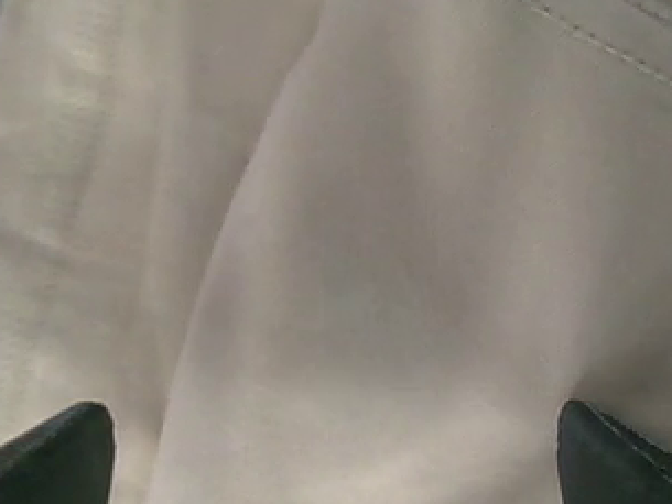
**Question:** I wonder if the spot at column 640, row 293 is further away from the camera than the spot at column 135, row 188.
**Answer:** No

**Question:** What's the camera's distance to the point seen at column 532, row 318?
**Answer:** 14.8 centimeters

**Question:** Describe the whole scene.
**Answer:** Plain, light beige-grey cloth fills nearly all of the view, with a long fold or edge curving down the left half and a stitched seam at the top right. Two dark fingertips, most likely the gripper's own, poke in from the bottom left and bottom right corners.

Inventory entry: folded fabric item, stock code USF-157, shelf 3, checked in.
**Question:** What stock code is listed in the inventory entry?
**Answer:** The stock code listed is USF-157.

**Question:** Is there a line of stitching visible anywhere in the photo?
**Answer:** Yes, a line of stitching runs across the upper right corner.

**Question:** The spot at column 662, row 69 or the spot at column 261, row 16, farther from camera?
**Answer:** The spot at column 261, row 16

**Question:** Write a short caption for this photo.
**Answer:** A close-up of pale beige-grey fabric with soft folds, seen between two dark gripper fingertips.

